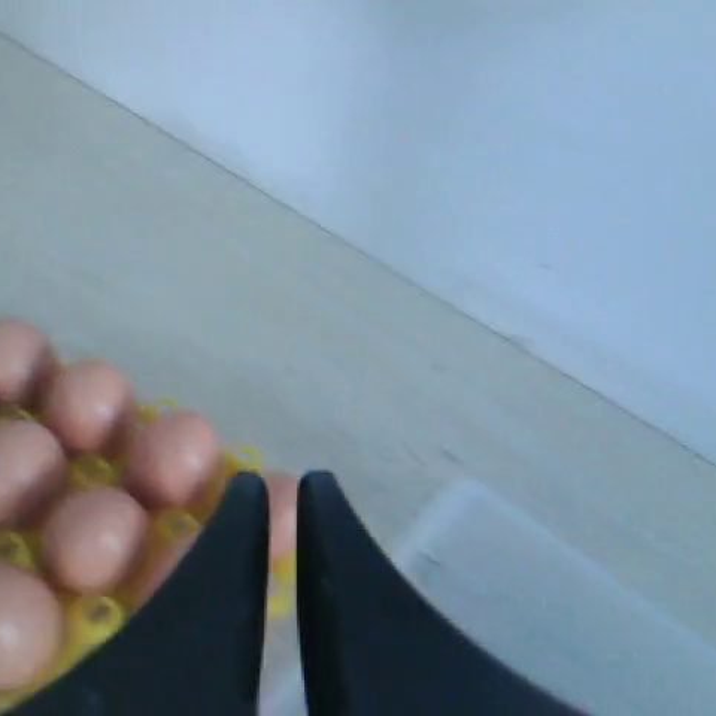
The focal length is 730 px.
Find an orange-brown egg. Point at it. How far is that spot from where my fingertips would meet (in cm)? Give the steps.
Where the fingertips would meet: pixel (290, 522), depth ≈ 12.0 cm
Orange-brown egg: pixel (9, 476), depth ≈ 29.6 cm
Forward = object depth - fingertip depth = 29.6 - 12.0 = 17.6 cm
Right of the fingertips ≈ -11.3 cm
Down from the fingertips ≈ 2.8 cm
Straight-line distance = sqrt(forward^2 + right^2 + down^2) = sqrt(17.6^2 + (-11.3)^2 + 2.8^2) = 21.1 cm
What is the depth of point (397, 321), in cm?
50.6
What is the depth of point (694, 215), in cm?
40.4
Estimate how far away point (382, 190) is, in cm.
52.3
